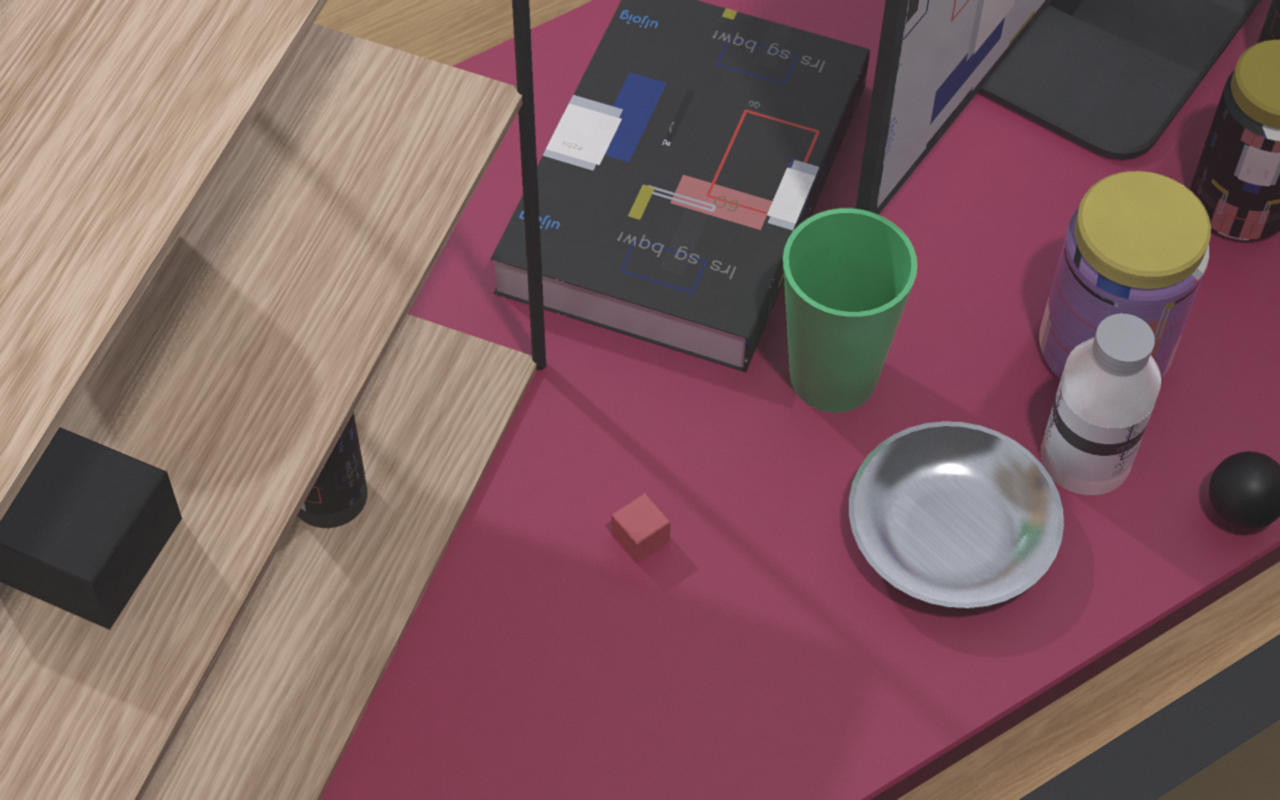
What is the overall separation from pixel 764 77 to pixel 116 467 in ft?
1.88

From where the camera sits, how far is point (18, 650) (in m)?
0.94

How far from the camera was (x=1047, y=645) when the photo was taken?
121.8 centimetres

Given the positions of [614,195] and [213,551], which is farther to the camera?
[614,195]

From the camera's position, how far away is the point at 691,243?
1316mm

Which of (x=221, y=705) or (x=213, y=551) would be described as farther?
(x=221, y=705)

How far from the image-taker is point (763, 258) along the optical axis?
131.1 cm

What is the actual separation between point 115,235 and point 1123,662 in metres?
1.57

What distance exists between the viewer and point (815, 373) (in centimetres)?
126.2

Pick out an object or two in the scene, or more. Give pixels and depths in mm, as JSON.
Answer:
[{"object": "cube", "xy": [640, 528], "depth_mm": 1228}, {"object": "jar", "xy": [1128, 264], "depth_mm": 1204}]

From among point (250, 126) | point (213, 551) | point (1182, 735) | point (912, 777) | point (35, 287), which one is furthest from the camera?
point (912, 777)

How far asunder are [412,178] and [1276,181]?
1.727 ft

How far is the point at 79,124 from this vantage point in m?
0.79

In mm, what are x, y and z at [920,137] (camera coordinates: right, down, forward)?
(153, -143, 1249)

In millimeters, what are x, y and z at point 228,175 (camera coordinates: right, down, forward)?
(-194, -106, 1079)

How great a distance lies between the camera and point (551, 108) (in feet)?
4.64

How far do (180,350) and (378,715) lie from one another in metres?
0.26

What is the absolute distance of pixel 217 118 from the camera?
795 mm
